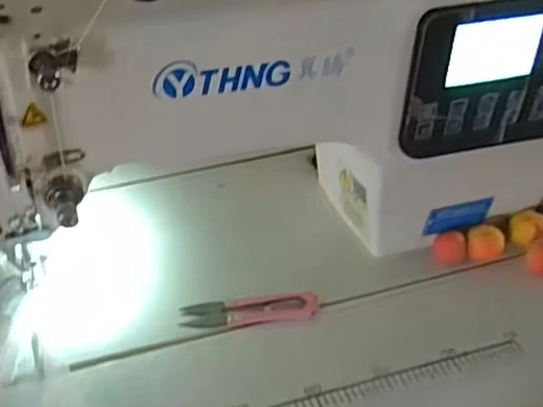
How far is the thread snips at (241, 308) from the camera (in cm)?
48.8
